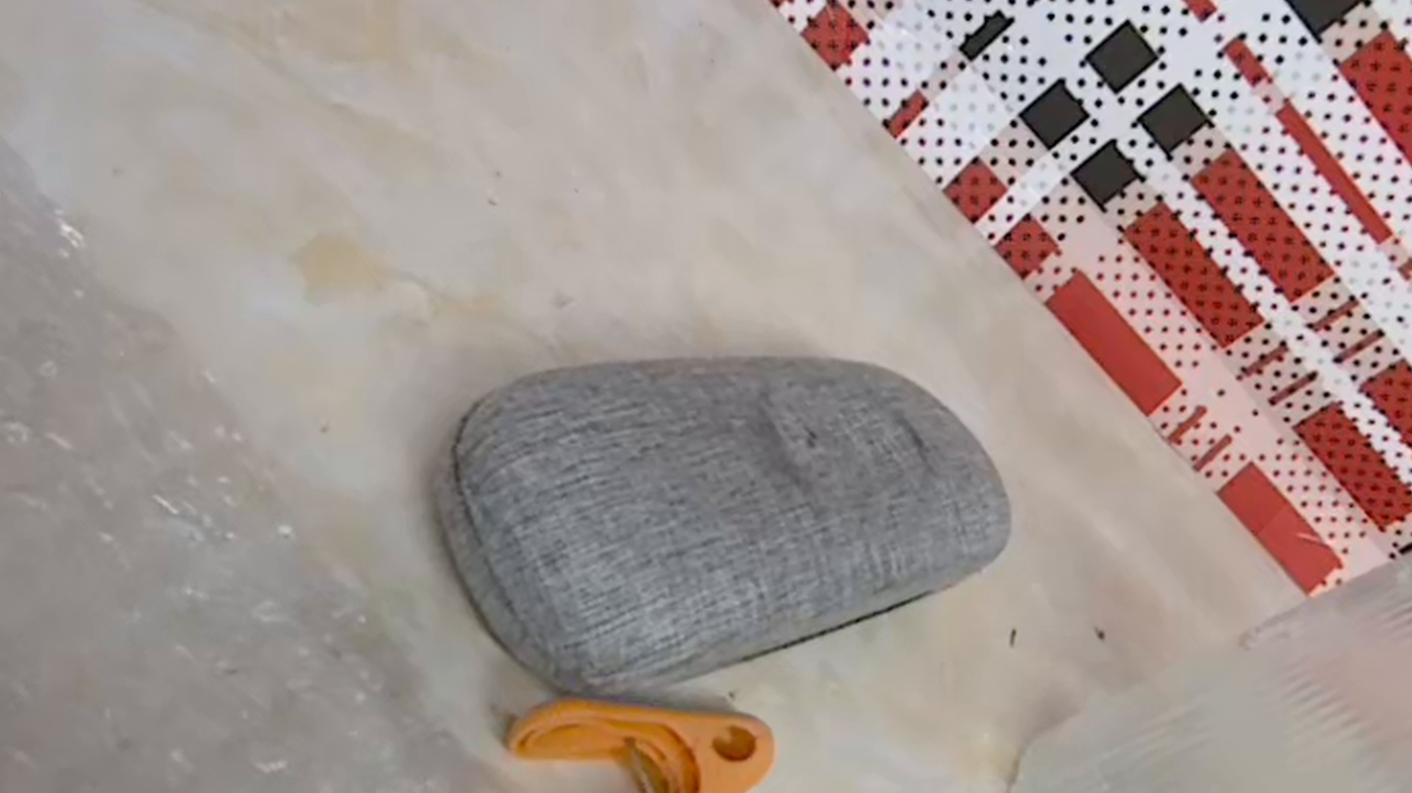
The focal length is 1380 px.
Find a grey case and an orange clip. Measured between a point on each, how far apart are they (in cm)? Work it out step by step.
Grey case: pixel (679, 514), depth: about 25.7 cm
Orange clip: pixel (693, 754), depth: about 26.1 cm
Gap in the image plane: about 4.3 cm
Depth gap = 26.1 - 25.7 = 0.4 cm
Total distance = sqrt(gap in the image plane^2 + depth gap^2) = sqrt(4.3^2 + 0.4^2) = 4.3 cm
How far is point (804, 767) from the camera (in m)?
0.302
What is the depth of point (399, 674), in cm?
23.7
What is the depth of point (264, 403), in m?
0.246
